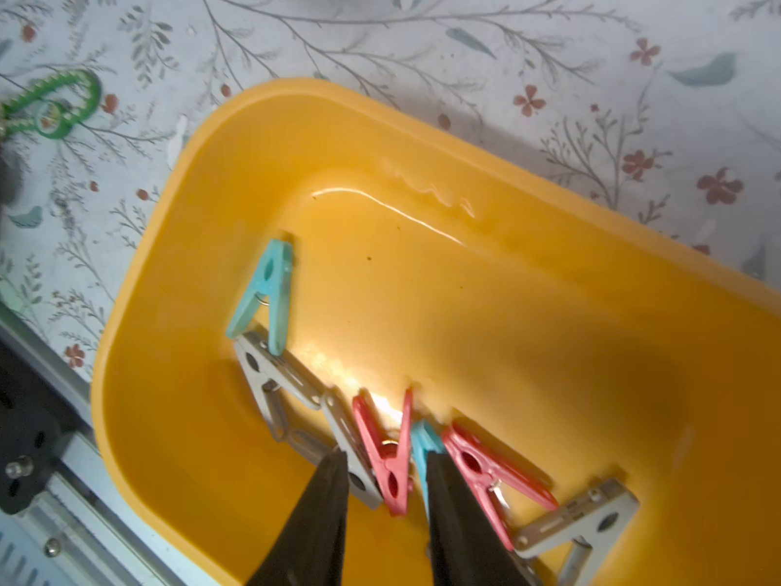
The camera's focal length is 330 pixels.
tool tip to the teal-blue clothespin at column 270, row 283, distance please
Use cm.
10.9 centimeters
In a straight line, how far is the red peg at column 482, row 467 from the fingertips, in cm?
8.0 centimeters
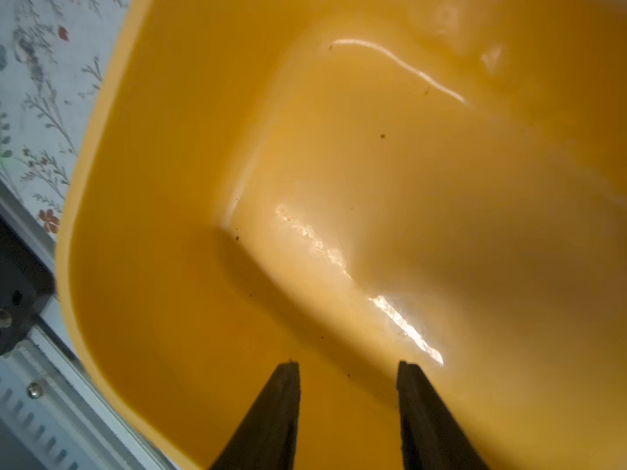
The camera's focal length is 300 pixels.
tool tip to the shallow yellow plastic storage box at column 442, row 162, distance please
Use cm.
8.7 centimeters
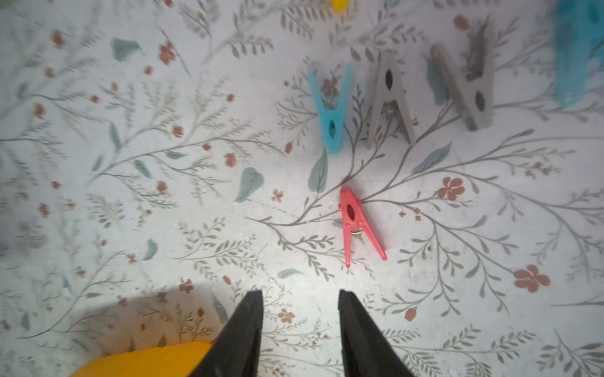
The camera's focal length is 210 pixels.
tool tip to the grey clothespin at column 468, row 85, distance please
Use cm.
14.7 centimeters
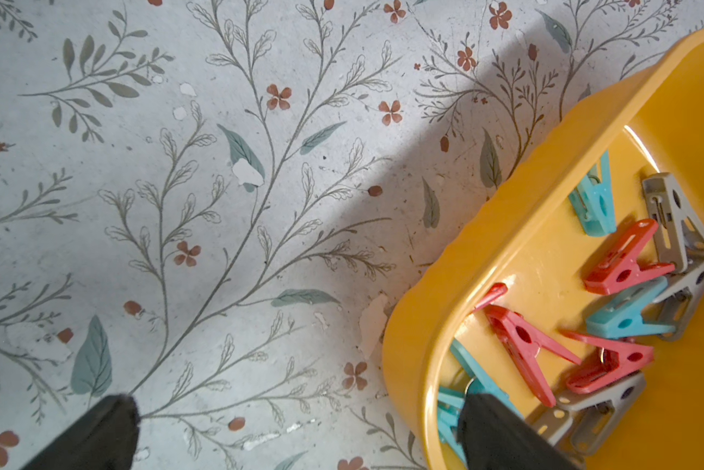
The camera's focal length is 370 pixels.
tool tip to the teal clothespin at column 618, row 322, distance please
Use cm.
20.2 centimeters
